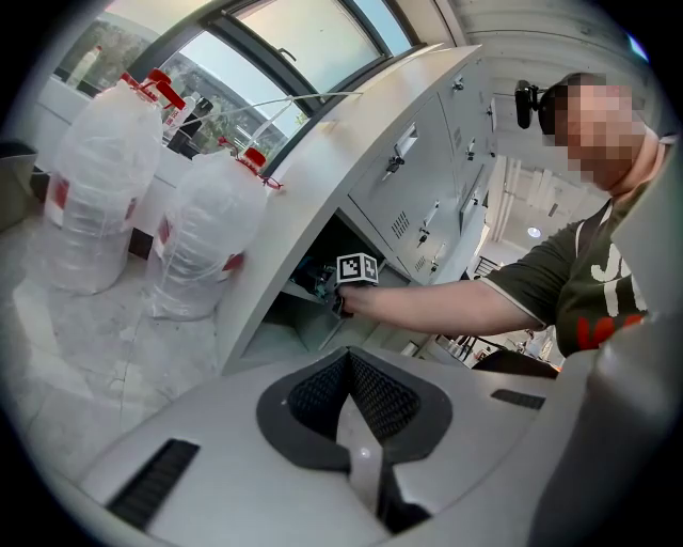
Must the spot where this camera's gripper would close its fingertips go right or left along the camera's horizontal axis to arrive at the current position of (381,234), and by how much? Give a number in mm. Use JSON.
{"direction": "right", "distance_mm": 93}

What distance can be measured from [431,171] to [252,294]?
60.8cm

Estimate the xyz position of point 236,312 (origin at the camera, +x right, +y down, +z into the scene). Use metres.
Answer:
(-0.264, 0.100, 0.349)

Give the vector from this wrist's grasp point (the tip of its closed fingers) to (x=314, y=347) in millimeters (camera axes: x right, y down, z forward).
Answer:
(-111, 216, 425)

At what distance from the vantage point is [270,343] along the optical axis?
480 mm

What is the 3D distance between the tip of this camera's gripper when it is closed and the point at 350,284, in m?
0.264

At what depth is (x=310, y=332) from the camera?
0.569m

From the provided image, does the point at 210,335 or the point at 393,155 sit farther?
the point at 210,335

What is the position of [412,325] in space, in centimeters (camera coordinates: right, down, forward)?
(14.2, 11.0, 30.7)

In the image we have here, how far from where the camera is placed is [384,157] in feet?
0.995

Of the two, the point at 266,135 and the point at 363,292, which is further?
the point at 266,135

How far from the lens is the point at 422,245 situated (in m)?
0.594

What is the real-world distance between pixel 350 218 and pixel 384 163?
14.8 cm

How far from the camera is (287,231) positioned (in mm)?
325

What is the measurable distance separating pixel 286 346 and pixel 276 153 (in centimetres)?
91.8

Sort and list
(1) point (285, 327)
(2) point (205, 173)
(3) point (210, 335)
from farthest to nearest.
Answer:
(1) point (285, 327)
(3) point (210, 335)
(2) point (205, 173)

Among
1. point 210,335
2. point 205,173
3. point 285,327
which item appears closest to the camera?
point 205,173

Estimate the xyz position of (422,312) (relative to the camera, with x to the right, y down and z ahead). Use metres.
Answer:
(0.155, 0.080, 0.294)

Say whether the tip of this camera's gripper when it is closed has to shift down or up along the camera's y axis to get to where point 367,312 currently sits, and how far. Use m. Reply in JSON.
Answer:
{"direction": "down", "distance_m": 0.039}

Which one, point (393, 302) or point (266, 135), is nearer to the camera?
point (393, 302)

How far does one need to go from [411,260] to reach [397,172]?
34.0 centimetres

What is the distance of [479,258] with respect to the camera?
505.8cm

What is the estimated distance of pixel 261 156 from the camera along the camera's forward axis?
0.363 meters

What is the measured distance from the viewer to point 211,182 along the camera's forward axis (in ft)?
0.939

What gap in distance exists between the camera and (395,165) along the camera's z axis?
0.294m

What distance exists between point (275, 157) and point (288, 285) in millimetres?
728

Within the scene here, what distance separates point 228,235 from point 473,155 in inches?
38.01
